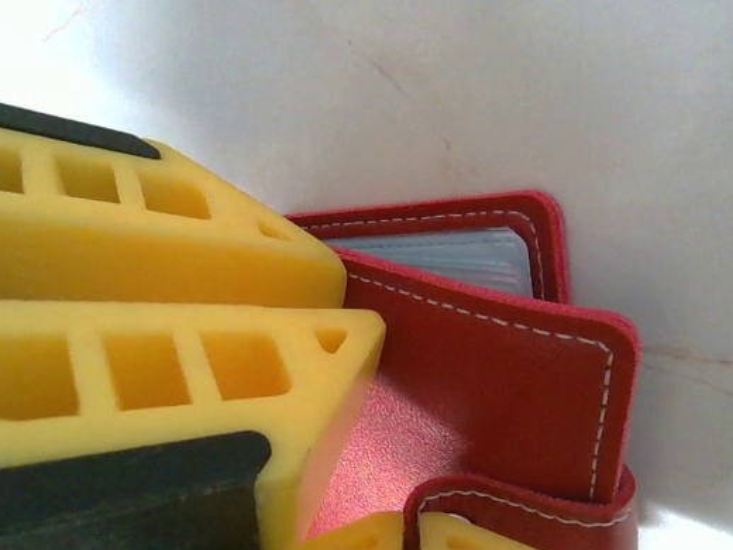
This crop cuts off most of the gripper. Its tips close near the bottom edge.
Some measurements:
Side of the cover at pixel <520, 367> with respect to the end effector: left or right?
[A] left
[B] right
[B] right
